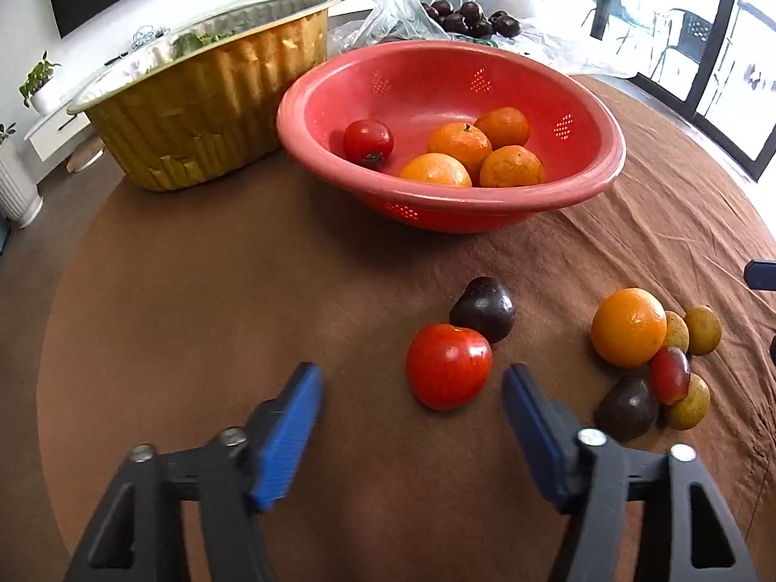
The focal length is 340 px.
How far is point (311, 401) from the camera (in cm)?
10.5
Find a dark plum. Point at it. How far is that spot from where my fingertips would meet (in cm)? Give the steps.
Where the fingertips would meet: pixel (410, 371), depth ≈ 13.1 cm
Dark plum: pixel (482, 308), depth ≈ 13.3 cm
Forward = object depth − fingertip depth = 13.3 − 13.1 = 0.2 cm
Right of the fingertips ≈ 2.9 cm
Down from the fingertips ≈ -2.5 cm
Total distance = √(forward² + right² + down²) = √(0.2² + 2.9² + (-2.5)²) = 3.8 cm
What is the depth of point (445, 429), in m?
0.125
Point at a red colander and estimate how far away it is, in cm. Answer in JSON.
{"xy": [592, 188], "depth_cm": 12.1}
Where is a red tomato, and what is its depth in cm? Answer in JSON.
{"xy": [447, 364], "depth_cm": 11.3}
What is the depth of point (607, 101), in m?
0.307
